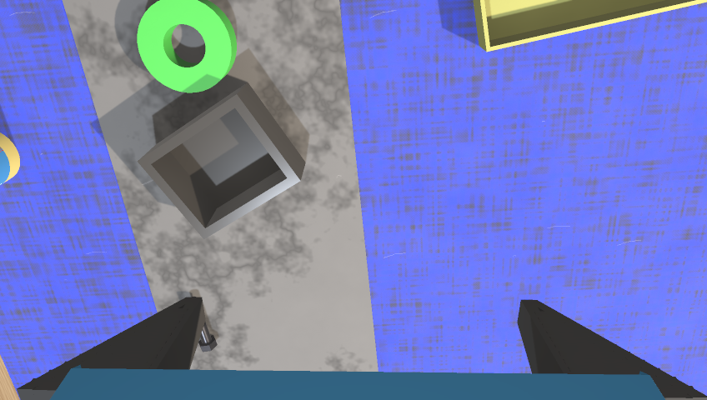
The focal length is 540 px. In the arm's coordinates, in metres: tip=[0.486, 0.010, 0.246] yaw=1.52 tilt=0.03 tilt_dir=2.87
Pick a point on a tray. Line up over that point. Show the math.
Tray: at (224, 162)
Where the gripper would land: (362, 85)
Offset right in the image ≈ -0.119 m
Offset up in the image ≈ -0.064 m
Image right, in the arm's axes = (cos(yaw), sin(yaw)) = (cos(1.52), sin(1.52)) = (0.051, 0.999)
Image up, in the arm's axes = (-sin(yaw), cos(yaw)) = (-0.999, 0.051)
Move = offset right × image right + offset up × image up = -0.119 × (0.051, 0.999) + (-0.064) × (-0.999, 0.051) = (0.058, -0.122) m
Goal = tip + move = (0.486, 0.010) + (0.058, -0.122) = (0.544, -0.112) m
Distance to move = √(0.058² + (-0.122)²) = 0.135 m
Lined up already (within 0.02 m)? 0.135 ≥ 0.02, so no
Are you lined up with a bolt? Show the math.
Bolt: at (207, 340)
Where the gripper would land: (362, 85)
Offset right in the image ≈ -0.155 m
Offset up in the image ≈ -0.248 m
Image right, in the arm's axes = (cos(yaw), sin(yaw)) = (cos(1.52), sin(1.52)) = (0.051, 0.999)
Image up, in the arm's axes = (-sin(yaw), cos(yaw)) = (-0.999, 0.051)
Move = offset right × image right + offset up × image up = -0.155 × (0.051, 0.999) + (-0.248) × (-0.999, 0.051) = (0.240, -0.167) m
Goal = tip + move = (0.486, 0.010) + (0.240, -0.167) = (0.726, -0.157) m
Distance to move = √(0.240² + (-0.167)²) = 0.292 m
Lined up (within 0.02 m)? 0.292 ≥ 0.02, so no
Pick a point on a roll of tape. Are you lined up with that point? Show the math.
Roll of tape: at (165, 55)
Where the gripper would land: (362, 85)
Offset right in the image ≈ -0.151 m
Offset up in the image ≈ 0.028 m
Image right, in the arm's axes = (cos(yaw), sin(yaw)) = (cos(1.52), sin(1.52)) = (0.051, 0.999)
Image up, in the arm's axes = (-sin(yaw), cos(yaw)) = (-0.999, 0.051)
Move = offset right × image right + offset up × image up = -0.151 × (0.051, 0.999) + 0.028 × (-0.999, 0.051) = (-0.036, -0.149) m
Goal = tip + move = (0.486, 0.010) + (-0.036, -0.149) = (0.450, -0.139) m
Distance to move = √((-0.036)² + (-0.149)²) = 0.153 m
Lined up (within 0.02 m)? 0.153 ≥ 0.02, so no
